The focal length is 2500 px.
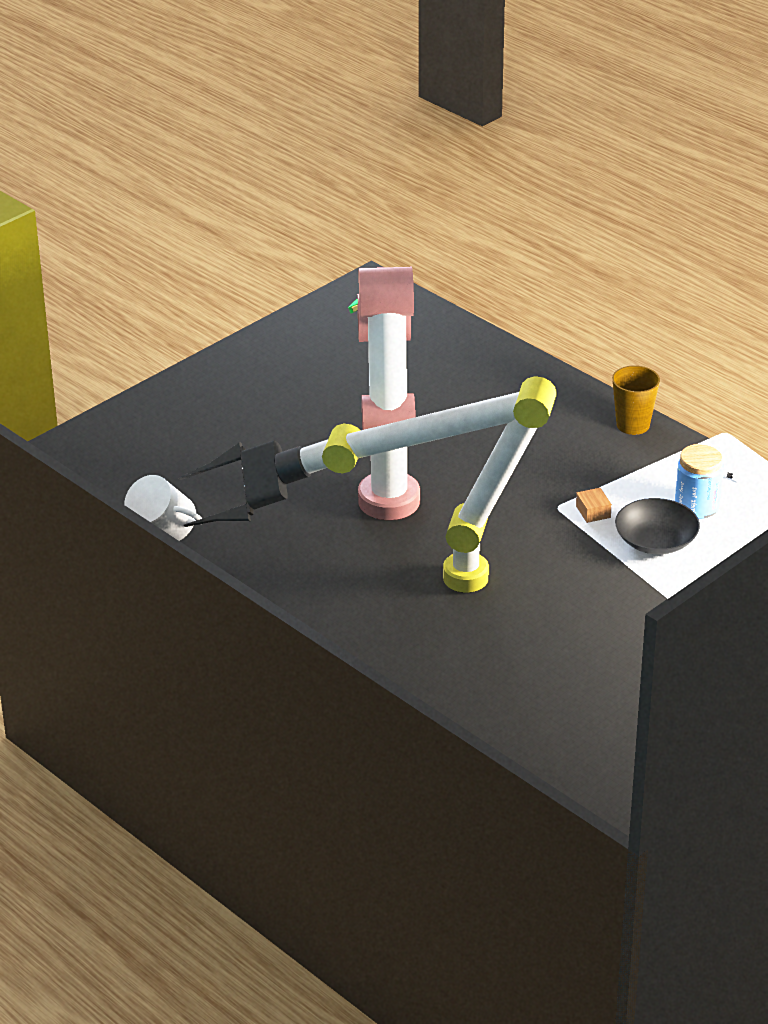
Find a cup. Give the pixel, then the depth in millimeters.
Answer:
(634, 398), 4517 millimeters

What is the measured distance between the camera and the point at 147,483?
14.033 feet

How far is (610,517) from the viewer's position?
437.9cm

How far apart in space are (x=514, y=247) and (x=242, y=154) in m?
0.865

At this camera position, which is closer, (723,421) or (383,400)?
(383,400)

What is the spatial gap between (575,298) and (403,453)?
76.32 inches

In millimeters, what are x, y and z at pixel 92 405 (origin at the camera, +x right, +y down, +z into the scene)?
(-677, -247, 5818)

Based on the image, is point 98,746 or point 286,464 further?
point 98,746

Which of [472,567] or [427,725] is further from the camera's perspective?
[472,567]

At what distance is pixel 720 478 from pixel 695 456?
0.189ft

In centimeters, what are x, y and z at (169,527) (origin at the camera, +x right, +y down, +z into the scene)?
(-36.6, 2.6, 427.5)

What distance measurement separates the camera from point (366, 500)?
4.372 metres

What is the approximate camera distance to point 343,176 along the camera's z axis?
6657 millimetres

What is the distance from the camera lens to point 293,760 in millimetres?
4134

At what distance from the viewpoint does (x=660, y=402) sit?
19.067 ft

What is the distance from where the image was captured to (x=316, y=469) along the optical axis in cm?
420.2

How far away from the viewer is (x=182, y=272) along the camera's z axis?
6279 mm

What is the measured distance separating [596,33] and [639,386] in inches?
116.72

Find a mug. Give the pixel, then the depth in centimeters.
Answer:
[162, 505], 424.6 centimeters
